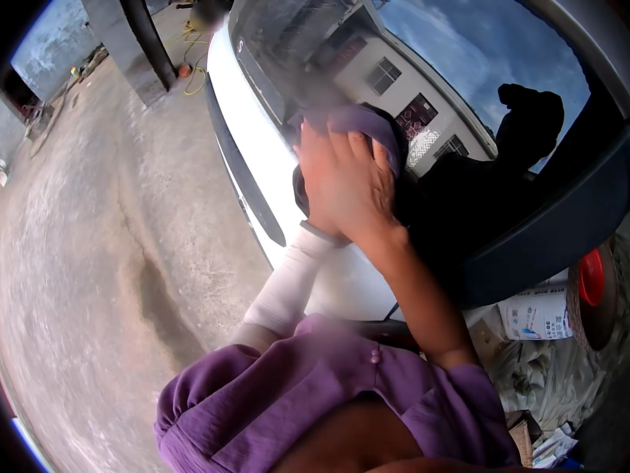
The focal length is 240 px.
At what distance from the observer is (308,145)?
317 millimetres

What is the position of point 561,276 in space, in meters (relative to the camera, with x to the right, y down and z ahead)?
(1.678, 0.277, 0.968)

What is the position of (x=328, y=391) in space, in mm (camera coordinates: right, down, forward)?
(9, 137, 182)

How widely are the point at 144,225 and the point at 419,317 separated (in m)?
1.938

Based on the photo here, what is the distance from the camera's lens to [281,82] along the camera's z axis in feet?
2.146

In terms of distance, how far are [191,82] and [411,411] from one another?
253.9 centimetres

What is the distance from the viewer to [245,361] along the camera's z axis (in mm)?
193

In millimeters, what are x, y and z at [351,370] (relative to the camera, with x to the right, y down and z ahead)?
(37, 145, 228)

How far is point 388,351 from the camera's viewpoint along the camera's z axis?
27.6 centimetres

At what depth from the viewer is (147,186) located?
153.9 cm

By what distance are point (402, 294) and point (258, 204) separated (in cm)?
34.1

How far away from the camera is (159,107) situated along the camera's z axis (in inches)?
65.59

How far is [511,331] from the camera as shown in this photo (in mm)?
1193

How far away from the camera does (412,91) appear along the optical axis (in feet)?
2.236

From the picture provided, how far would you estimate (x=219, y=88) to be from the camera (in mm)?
518
